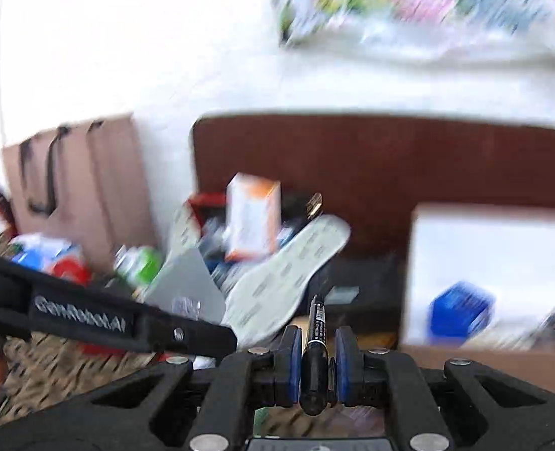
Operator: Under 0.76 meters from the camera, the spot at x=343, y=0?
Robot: yes
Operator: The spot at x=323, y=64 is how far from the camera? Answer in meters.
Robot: Maybe 0.504 meters.
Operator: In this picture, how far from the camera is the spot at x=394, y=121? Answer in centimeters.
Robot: About 47.5 centimeters from the camera.
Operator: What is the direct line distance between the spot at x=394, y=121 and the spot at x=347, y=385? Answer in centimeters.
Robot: ~45.4 centimeters
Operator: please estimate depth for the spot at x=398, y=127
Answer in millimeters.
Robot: About 476 millimeters.
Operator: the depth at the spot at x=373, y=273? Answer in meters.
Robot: Depth: 0.426 meters.
